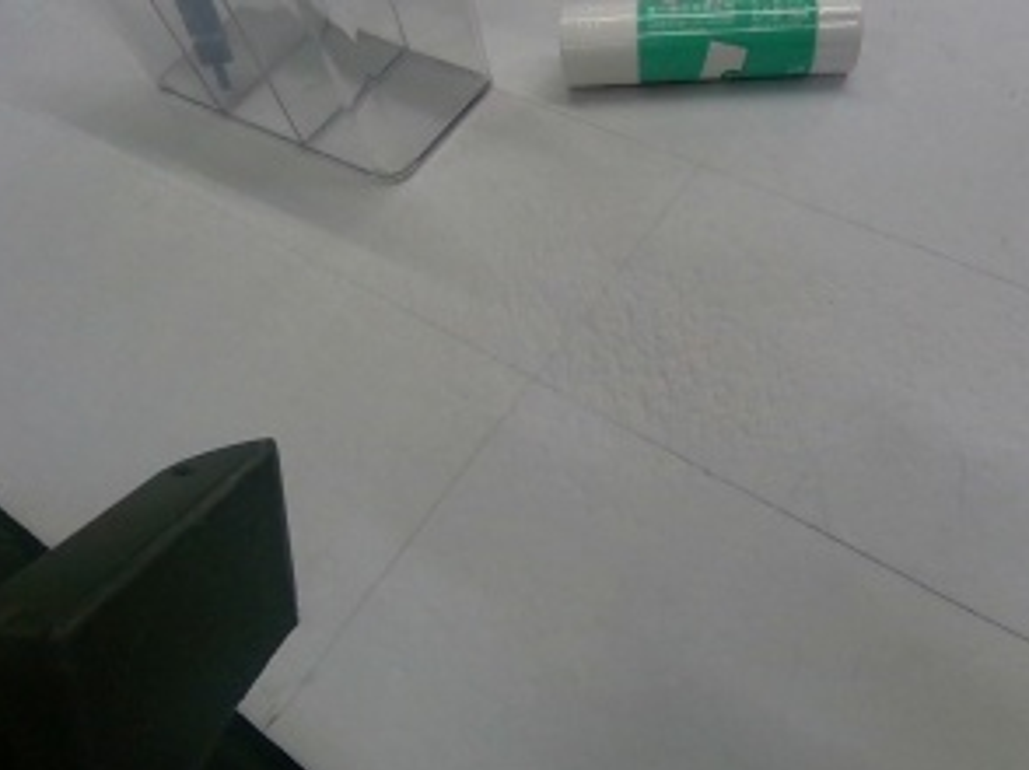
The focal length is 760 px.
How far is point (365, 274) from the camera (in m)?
0.238
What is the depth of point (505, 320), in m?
0.223
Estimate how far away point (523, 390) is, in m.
0.212
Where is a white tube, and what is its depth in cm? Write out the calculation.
Location: (635, 43)
Endpoints: (561, 43), (859, 43)
Size in the image = 859 − 561 = 298 px
Actual size ≈ 9.5 cm
Depth = focal length × actual size ÷ size in the image = 760 × 9.5 ÷ 298 = 24.2 cm
